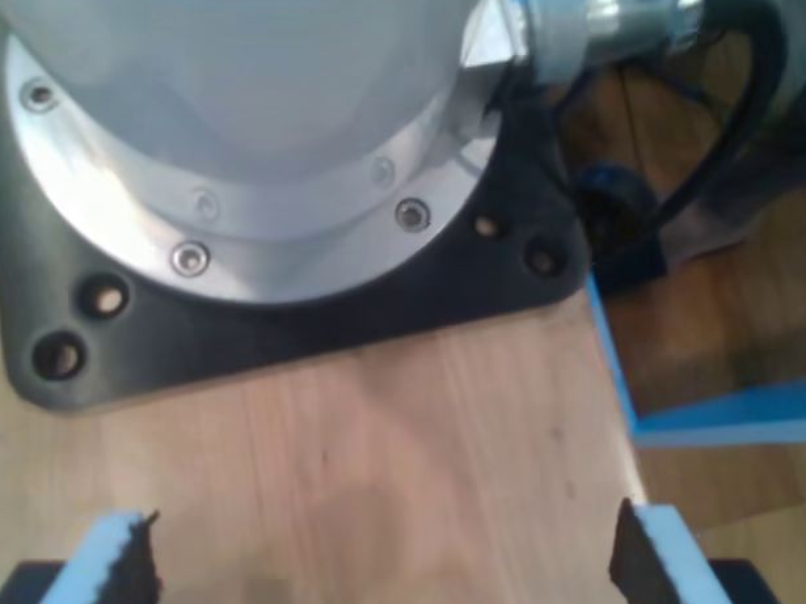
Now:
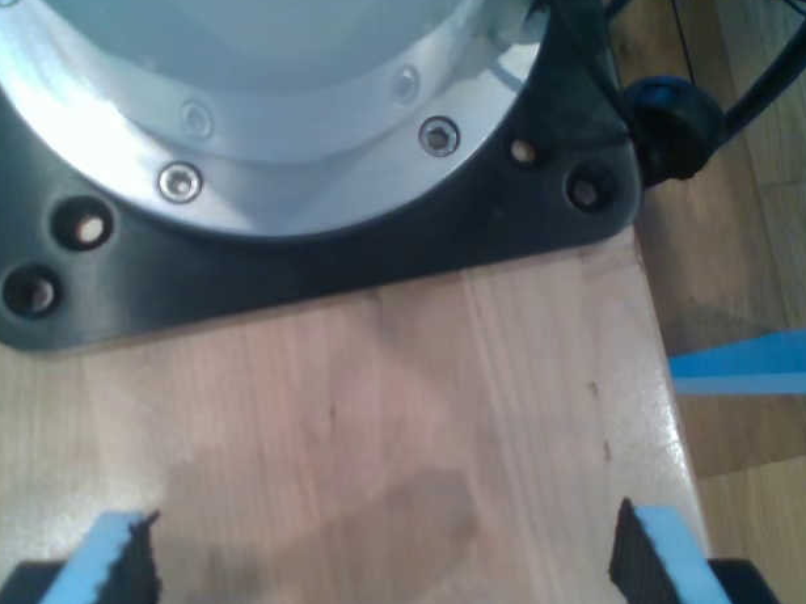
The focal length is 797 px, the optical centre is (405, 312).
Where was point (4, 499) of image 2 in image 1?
[29, 544]
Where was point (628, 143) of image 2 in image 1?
[576, 218]
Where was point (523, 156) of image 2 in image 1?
[486, 230]
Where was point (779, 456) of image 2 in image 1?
[764, 508]
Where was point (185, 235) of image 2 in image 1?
[193, 304]
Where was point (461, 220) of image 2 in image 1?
[434, 286]
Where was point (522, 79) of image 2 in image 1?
[481, 167]
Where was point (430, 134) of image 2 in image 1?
[404, 213]
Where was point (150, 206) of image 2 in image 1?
[162, 279]
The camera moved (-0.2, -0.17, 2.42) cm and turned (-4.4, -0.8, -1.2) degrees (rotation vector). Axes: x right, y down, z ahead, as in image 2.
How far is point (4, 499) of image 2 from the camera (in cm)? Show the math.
In image 1: (29, 544)
Lens distortion: small
Without the rotation = (29, 544) rotated by (4.4, 0.8, 1.2) degrees = (45, 470)
Disparity in x = 45 - 4 = 41 px
Pixels from centre = 45 - 405 = -360 px
Depth = (focal length · move right - pixels from centre · move ahead) / disparity = (797 · (-0.2) - (-360) · 2.42) / 41 = (-159.4 - (-871.2)) / 41 = 711.8 / 41 = 17.4 cm
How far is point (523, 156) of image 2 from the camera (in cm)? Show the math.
In image 1: (486, 230)
Lens distortion: small
Without the rotation = (486, 230) rotated by (4.4, 0.8, 1.2) degrees = (501, 169)
Disparity in x = 501 - 523 = -22 px
Pixels from centre = 501 - 405 = 96 px
Depth = (focal length · move right - pixels from centre · move ahead) / disparity = (797 · (-0.2) - 96 · 2.42) / (-22) = (-159.4 - 232.32) / (-22) = -391.72 / (-22) = 17.8 cm
